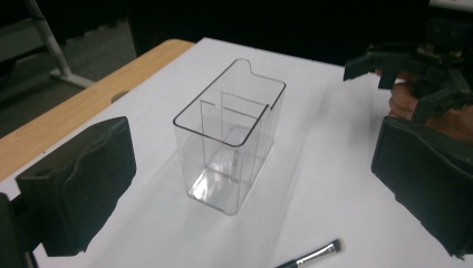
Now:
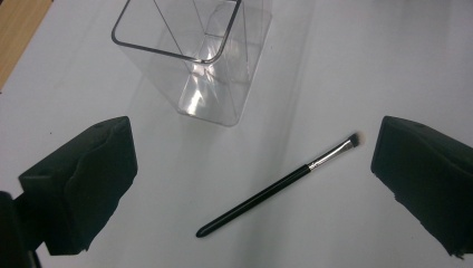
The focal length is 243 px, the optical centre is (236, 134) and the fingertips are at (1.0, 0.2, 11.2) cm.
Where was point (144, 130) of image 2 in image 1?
[153, 206]
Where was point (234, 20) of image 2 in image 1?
[254, 129]
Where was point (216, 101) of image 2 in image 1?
[223, 192]
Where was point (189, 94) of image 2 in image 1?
[201, 182]
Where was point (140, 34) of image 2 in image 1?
[186, 124]
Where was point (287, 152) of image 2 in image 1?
[277, 247]
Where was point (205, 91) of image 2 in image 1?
[215, 183]
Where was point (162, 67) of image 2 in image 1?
[191, 150]
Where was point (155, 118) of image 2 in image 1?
[165, 199]
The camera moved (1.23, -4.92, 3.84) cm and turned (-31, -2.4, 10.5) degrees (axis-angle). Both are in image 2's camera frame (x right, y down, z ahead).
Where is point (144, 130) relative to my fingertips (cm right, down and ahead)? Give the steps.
In image 1: (153, 206)
Lens distortion: small
Without the rotation = (153, 206) rotated by (31, 2.4, -10.5) degrees = (168, 85)
Parallax in y = 85 − 130 = -45 px
Pixels from centre = 85 − 134 = -49 px
Depth = (focal length × move down − pixels from centre × move ahead) / parallax = (243 × (-4.92) − (-49) × 3.84) / (-45) = (-1195.56 − (-188.16)) / (-45) = -1007.4 / (-45) = 22.4 cm
Right of the camera = (x − centre x) × depth / focal length = (144 − 236) × 22.4 / 243 = -8.5 cm
Down from the camera = (y − centre y) × depth / focal length = (130 − 134) × 22.4 / 243 = -0.4 cm
Offset = (right, down, depth) − fingertips = (-8.5, -0.4, 22.4) − (1.0, 0.2, 11.2) = (-9.5, -0.6, 11.2) cm
Between the fingers? no
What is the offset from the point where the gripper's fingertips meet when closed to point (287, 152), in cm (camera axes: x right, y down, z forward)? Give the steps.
In image 1: (277, 247)
Lens distortion: small
Without the rotation = (277, 247) rotated by (31, 2.4, -10.5) degrees = (291, 100)
Parallax in y = 100 − 152 = -52 px
Pixels from centre = 100 − 134 = -34 px
Depth = (focal length × move down − pixels from centre × move ahead) / parallax = (243 × (-4.92) − (-34) × 3.84) / (-52) = (-1195.56 − (-130.56)) / (-52) = -1065 / (-52) = 20.5 cm
Right of the camera = (x − centre x) × depth / focal length = (287 − 236) × 20.5 / 243 = 4.3 cm
Down from the camera = (y − centre y) × depth / focal length = (152 − 134) × 20.5 / 243 = 1.5 cm
Offset = (right, down, depth) − fingertips = (4.3, 1.5, 20.5) − (1.0, 0.2, 11.2) = (3.3, 1.3, 9.3) cm
Between the fingers? no
